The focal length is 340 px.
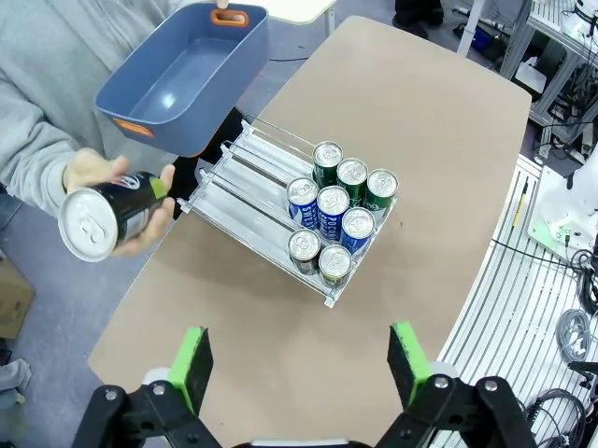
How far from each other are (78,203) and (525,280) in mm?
898

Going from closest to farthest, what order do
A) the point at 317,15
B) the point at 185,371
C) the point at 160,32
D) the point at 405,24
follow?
the point at 185,371 < the point at 160,32 < the point at 317,15 < the point at 405,24

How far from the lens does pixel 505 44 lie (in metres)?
1.856

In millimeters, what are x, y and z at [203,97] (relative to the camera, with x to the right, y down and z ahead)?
(-130, -175, 416)

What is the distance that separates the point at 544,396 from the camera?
0.596 meters

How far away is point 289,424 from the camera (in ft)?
1.771

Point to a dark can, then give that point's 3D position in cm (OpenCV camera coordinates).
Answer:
(98, 219), at (-16.8, -0.7, 24.7)

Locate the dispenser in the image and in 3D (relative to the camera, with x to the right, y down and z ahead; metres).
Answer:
(244,182), at (-0.118, -0.096, 0.703)

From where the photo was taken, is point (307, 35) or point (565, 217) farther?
point (307, 35)

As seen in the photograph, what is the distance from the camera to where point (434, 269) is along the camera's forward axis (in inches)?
24.20

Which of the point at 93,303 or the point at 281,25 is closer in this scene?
the point at 93,303

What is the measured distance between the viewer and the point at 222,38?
0.560 metres

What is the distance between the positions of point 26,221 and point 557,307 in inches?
109.32

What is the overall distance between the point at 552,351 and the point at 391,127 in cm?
69.7

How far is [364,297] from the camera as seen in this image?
0.609 metres

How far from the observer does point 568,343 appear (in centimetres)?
62.3

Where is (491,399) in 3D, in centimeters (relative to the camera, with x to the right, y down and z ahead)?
(6.0, 5.4, 8.5)

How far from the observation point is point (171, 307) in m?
0.629

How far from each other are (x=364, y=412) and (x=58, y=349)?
5.776 ft
